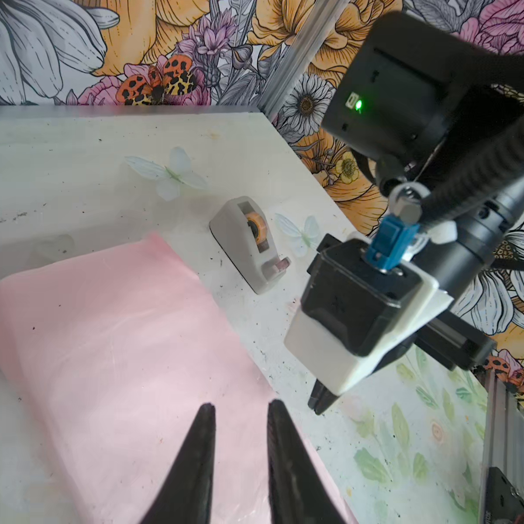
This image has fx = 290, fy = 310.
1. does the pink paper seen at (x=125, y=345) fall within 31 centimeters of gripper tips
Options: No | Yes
Yes
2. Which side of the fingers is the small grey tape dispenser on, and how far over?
right 1.8 centimeters
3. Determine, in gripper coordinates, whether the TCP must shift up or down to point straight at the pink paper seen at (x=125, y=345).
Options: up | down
down
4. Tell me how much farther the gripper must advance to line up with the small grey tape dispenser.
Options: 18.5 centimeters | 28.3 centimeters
28.3 centimeters
